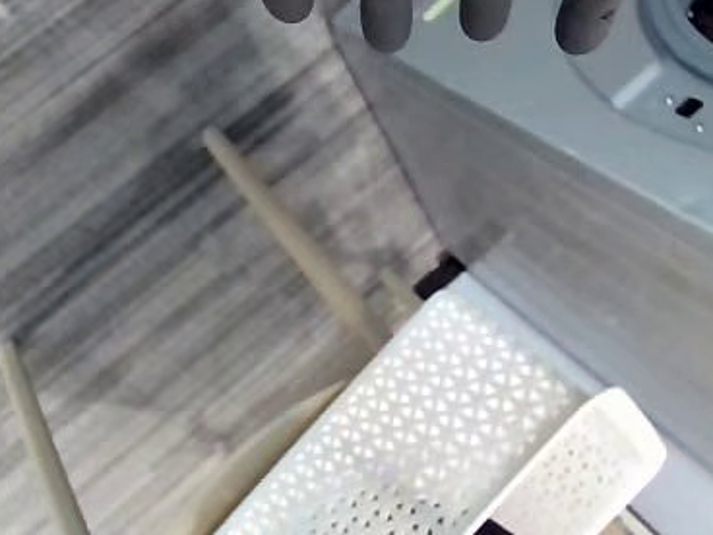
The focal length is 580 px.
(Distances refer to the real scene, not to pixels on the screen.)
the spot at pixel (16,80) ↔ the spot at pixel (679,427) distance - 862 mm
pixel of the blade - not visible
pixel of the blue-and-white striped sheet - not in this picture
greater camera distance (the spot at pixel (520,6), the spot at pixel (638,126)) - the spot at pixel (520,6)
